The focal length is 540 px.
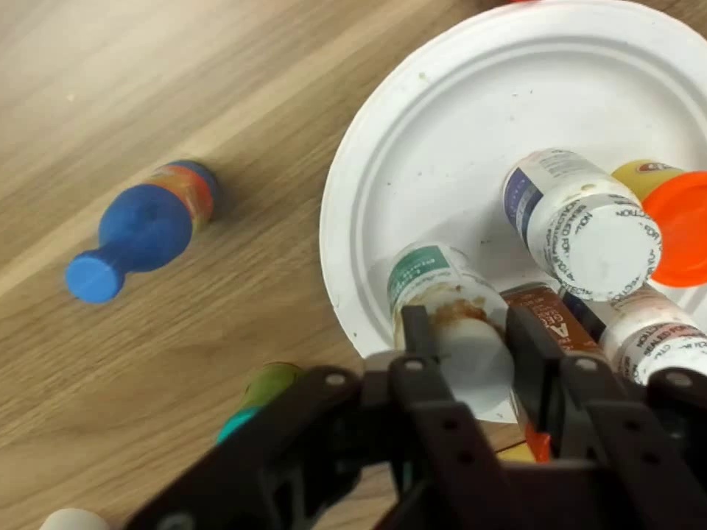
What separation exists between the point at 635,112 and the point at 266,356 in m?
0.232

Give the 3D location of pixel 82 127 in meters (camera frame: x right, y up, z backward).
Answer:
(-0.131, 0.067, -0.267)

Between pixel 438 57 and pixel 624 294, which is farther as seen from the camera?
pixel 438 57

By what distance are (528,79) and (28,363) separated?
1.027 feet

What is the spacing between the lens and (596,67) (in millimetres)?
242

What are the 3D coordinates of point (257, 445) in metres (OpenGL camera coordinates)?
(-0.017, -0.033, -0.098)

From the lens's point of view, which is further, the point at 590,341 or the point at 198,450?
the point at 198,450

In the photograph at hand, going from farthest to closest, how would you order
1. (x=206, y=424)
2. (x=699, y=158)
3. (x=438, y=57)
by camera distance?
(x=206, y=424), (x=699, y=158), (x=438, y=57)

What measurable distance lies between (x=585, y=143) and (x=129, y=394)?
0.290m

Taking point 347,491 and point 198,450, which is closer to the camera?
point 347,491

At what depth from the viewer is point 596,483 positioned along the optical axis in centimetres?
9.0

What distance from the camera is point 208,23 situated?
0.248 meters

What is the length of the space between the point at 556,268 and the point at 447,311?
6.1 centimetres

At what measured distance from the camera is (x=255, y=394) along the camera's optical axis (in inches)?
11.30

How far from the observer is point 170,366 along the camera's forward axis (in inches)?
12.56

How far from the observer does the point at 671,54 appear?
0.230 metres

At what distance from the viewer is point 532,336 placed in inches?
5.67

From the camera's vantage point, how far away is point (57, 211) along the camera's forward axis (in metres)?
0.284

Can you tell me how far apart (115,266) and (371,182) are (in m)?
0.126

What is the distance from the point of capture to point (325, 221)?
0.265 meters

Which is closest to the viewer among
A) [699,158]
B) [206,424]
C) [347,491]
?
[347,491]

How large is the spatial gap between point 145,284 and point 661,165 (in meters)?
0.268

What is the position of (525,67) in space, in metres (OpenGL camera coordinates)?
(0.079, 0.090, -0.245)
